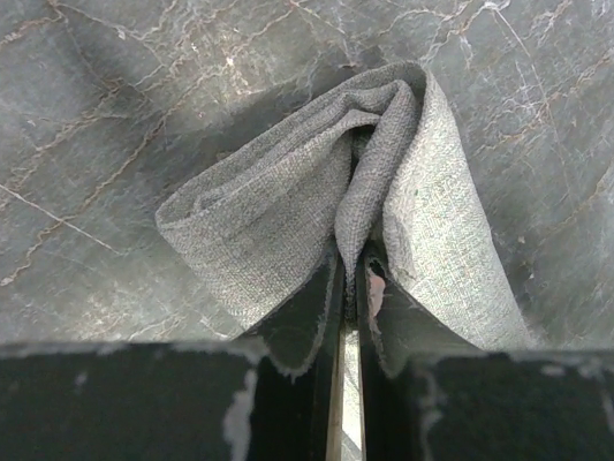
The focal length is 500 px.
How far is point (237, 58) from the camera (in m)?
0.14
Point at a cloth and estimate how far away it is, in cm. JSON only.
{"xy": [354, 169], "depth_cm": 16.1}
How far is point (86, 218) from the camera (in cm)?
13.9
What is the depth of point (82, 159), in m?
0.13
